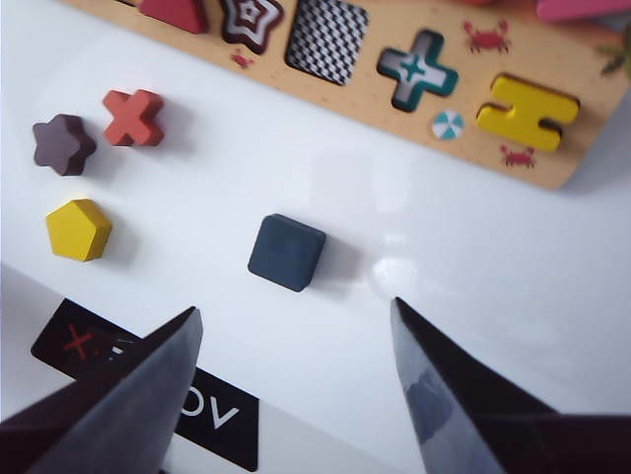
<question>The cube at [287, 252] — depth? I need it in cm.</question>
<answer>approx. 22.4 centimeters</answer>
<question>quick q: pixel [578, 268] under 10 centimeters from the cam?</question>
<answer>no</answer>
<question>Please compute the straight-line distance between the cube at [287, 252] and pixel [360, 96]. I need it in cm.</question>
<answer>approx. 8.2 centimeters</answer>
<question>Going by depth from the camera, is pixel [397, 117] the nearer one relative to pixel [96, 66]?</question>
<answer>yes</answer>
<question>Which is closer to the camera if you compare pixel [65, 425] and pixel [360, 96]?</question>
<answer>pixel [65, 425]</answer>
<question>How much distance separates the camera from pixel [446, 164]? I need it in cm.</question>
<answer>approx. 21.4 centimeters</answer>
